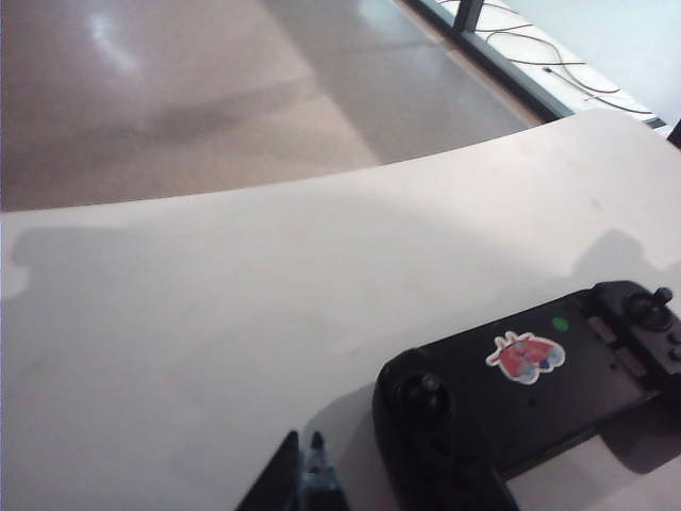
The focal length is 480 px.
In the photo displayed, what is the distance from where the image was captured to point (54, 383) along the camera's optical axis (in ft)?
0.917

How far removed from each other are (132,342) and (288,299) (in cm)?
10.2

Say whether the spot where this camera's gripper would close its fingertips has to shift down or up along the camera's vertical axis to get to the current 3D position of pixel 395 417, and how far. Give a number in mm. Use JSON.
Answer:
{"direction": "down", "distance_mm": 47}

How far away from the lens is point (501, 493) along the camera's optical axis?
9.15 inches

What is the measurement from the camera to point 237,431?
0.275 metres

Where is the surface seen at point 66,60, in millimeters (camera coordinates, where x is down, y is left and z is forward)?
(-698, 1005, 1720)

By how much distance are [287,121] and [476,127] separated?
679mm

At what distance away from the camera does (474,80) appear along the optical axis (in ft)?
6.468

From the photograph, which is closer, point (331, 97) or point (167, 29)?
point (331, 97)

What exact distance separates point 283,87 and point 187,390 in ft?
5.398

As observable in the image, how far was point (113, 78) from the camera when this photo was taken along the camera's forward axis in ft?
5.515

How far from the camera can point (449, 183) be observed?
440 millimetres

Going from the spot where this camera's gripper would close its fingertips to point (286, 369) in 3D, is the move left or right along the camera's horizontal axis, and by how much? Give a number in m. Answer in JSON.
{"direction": "left", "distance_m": 0.030}

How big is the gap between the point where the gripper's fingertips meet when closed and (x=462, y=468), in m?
0.169

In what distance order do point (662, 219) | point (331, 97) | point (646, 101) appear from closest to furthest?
point (662, 219)
point (646, 101)
point (331, 97)

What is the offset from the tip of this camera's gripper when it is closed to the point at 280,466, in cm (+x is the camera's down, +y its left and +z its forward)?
(-0.1, 0.3, -1.0)

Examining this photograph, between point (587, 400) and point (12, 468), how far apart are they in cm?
31.6

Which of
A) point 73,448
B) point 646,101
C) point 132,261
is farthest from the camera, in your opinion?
point 646,101

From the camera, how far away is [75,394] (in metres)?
0.277

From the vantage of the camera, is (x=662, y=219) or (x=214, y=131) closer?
(x=662, y=219)

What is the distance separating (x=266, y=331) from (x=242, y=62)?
5.766 ft

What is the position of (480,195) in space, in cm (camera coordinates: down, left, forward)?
(-5.5, -11.8, 43.5)

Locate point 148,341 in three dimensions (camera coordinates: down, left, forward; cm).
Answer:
(5.3, 12.6, 30.4)

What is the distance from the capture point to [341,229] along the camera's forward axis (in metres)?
0.387

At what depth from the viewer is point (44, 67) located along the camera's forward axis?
1.680 meters

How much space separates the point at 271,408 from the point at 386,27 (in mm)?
2224

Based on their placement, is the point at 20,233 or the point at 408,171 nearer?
the point at 20,233
